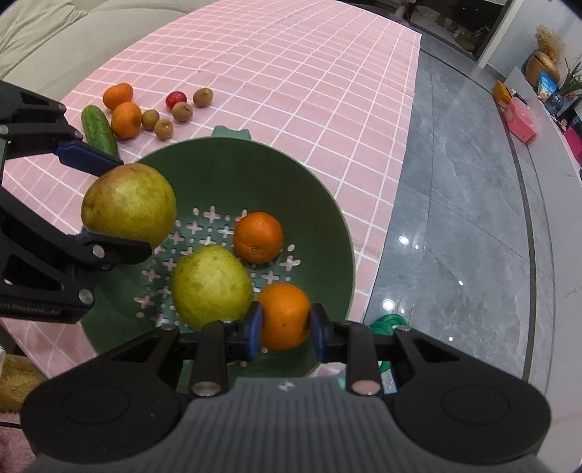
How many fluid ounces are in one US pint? 16 fluid ounces
Taking depth into account, what's the distance between pixel <431, 107> and the dimpled orange mandarin near <284, 315>? That's roughly 1419 millimetres.
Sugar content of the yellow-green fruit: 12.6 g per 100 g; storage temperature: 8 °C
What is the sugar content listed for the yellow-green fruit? 12.6 g per 100 g
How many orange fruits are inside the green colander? Two
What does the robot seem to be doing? It seems to be moving fruit into or out of a bowl-like container.
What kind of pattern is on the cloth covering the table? Pink with a white grid
the depth at the green perforated plastic colander near <255, 171>? Roughly 218 millimetres from the viewpoint.
Could you check if pixel <292, 226> is closer to the camera than 130 millimetres? Answer yes or no. No
